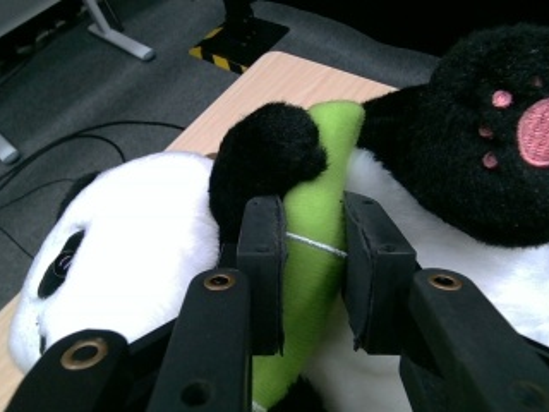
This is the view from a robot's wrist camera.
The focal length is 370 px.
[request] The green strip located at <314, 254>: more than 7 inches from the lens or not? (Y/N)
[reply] N
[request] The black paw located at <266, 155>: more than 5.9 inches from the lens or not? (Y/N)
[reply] N
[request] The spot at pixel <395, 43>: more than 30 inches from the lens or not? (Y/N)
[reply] Y
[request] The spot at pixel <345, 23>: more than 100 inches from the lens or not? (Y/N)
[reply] N
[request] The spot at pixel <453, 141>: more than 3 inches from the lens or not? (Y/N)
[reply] Y
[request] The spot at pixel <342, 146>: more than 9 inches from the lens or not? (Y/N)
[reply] N
